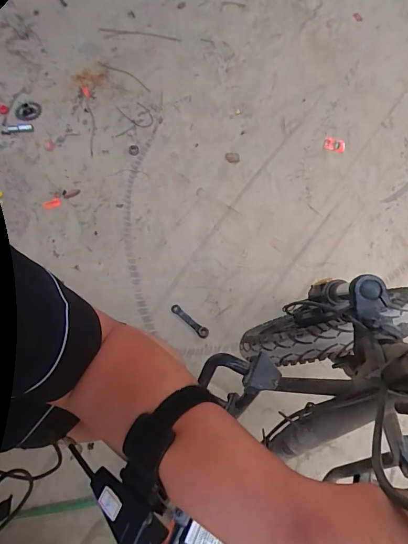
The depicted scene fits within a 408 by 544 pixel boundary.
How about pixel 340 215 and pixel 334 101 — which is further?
pixel 334 101

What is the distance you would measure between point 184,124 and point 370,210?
654 millimetres

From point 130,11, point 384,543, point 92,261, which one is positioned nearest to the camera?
point 384,543

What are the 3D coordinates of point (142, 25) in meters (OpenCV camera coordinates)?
(-0.211, -0.849, 1.236)

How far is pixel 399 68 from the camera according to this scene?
1336 mm

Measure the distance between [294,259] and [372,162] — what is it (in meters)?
0.44

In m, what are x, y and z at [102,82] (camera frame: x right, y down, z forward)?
(-0.331, -0.620, 1.168)

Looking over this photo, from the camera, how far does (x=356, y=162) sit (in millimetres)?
1162

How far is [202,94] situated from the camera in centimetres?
120.7

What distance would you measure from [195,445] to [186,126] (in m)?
1.09

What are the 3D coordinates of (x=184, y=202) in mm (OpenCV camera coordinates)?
(-58, -208, 1063)

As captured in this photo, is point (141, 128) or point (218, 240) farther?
point (141, 128)

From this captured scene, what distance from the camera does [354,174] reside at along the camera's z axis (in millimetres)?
1147

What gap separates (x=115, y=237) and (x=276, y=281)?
1.566 feet

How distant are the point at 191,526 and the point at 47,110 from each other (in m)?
1.17

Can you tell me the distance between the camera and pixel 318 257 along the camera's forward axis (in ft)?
3.44

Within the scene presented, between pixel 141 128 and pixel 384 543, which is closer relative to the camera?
pixel 384 543

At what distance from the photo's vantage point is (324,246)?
106.1cm

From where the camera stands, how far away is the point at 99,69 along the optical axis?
1174 mm

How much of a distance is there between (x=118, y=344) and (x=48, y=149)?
965 mm

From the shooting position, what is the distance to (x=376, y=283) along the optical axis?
0.45 metres

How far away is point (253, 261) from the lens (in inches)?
40.83

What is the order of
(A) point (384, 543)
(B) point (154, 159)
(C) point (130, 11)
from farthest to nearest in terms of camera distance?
(C) point (130, 11), (B) point (154, 159), (A) point (384, 543)
